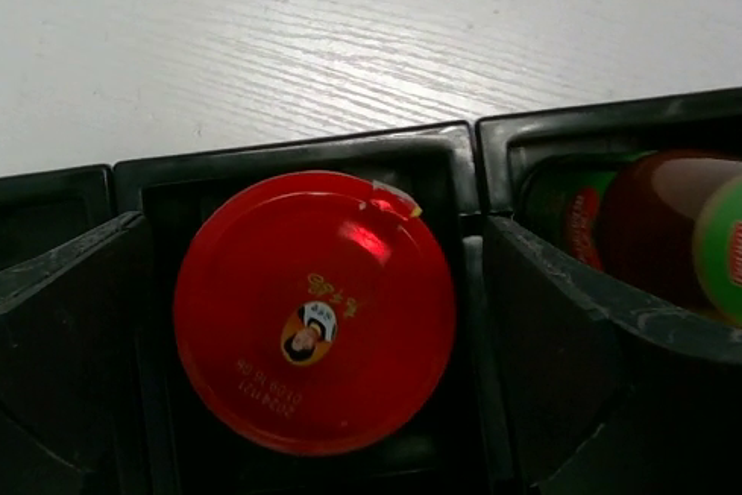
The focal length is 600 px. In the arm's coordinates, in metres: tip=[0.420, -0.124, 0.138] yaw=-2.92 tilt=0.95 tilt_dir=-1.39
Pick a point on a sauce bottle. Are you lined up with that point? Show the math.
Sauce bottle: at (723, 234)
Going straight down, the gripper lands at: (314, 227)
Error right in the picture: about 0.095 m
Error up in the picture: about -0.002 m
Picture right, in the arm's axes = (cos(yaw), sin(yaw)) = (cos(-2.92), sin(-2.92)) = (-0.976, -0.220)
Picture up, in the arm's axes = (-sin(yaw), cos(yaw)) = (0.220, -0.976)
Move = error right * picture right + error up * picture up = 0.095 * (-0.976, -0.220) + (-0.002) * (0.220, -0.976) = (-0.093, -0.019) m
Goal = tip + move = (0.420, -0.124) + (-0.093, -0.019) = (0.327, -0.143) m
Distance to move = sqrt((-0.093)^2 + (-0.019)^2) = 0.095 m
Lined up (within 0.02 m)? 0.095 >= 0.02, so no
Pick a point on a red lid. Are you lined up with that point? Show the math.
Red lid: at (314, 305)
Going straight down, the gripper lands at: (314, 227)
Error right in the picture: about 0.000 m
Error up in the picture: about -0.017 m
Picture right, in the arm's axes = (cos(yaw), sin(yaw)) = (cos(-2.92), sin(-2.92)) = (-0.976, -0.220)
Picture up, in the arm's axes = (-sin(yaw), cos(yaw)) = (0.220, -0.976)
Move = error right * picture right + error up * picture up = 0.000 * (-0.976, -0.220) + (-0.017) * (0.220, -0.976) = (-0.004, 0.017) m
Goal = tip + move = (0.420, -0.124) + (-0.004, 0.017) = (0.416, -0.107) m
Distance to move = sqrt((-0.004)^2 + 0.017^2) = 0.017 m
Lined up (within 0.02 m)? 0.017 < 0.02, so yes
